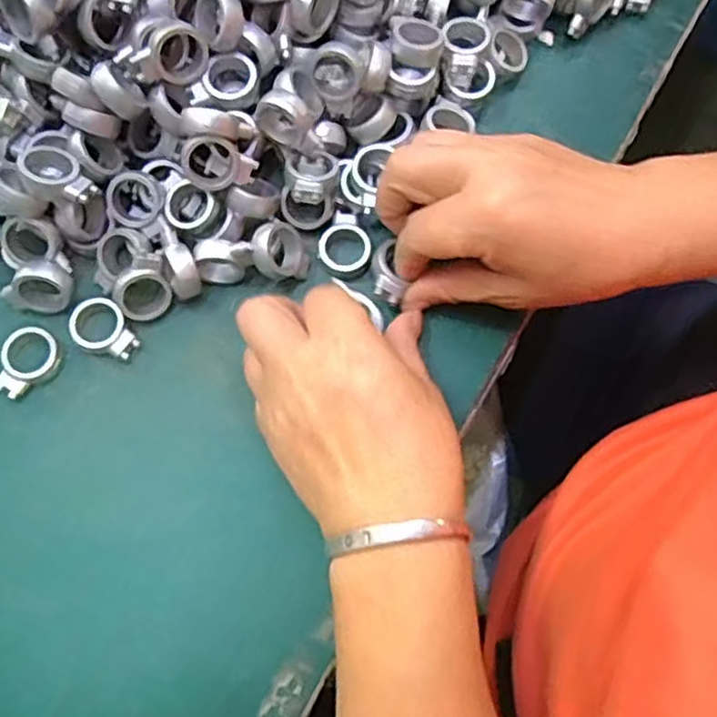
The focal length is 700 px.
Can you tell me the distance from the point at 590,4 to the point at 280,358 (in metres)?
0.26

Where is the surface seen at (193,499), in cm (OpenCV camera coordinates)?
(-7.5, 6.4, 31.5)

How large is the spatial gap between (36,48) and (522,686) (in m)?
0.37

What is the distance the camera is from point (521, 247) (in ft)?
0.90

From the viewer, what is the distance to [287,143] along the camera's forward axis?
0.33 meters

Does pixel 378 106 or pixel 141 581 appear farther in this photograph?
pixel 378 106

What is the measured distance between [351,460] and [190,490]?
95mm

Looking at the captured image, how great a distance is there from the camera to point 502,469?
549 mm

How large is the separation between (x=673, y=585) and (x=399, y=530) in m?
0.09

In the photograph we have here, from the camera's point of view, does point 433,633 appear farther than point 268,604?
No

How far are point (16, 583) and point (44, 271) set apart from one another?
0.14 m

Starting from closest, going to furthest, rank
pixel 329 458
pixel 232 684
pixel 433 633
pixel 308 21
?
pixel 433 633
pixel 329 458
pixel 232 684
pixel 308 21

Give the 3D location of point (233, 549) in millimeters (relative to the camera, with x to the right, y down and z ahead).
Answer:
(-56, 85, 310)

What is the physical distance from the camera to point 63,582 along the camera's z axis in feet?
1.00

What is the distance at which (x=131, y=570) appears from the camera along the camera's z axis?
1.007 ft

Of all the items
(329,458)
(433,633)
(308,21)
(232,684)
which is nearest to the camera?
(433,633)

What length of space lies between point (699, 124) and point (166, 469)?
1044 millimetres

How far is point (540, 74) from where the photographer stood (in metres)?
0.38

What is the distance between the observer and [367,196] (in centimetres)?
32.8

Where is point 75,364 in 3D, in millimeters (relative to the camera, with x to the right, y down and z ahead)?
(-135, 3, 332)

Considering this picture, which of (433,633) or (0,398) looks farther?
(0,398)

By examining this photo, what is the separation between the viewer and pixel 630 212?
0.28 meters

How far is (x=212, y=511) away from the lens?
1.030 ft
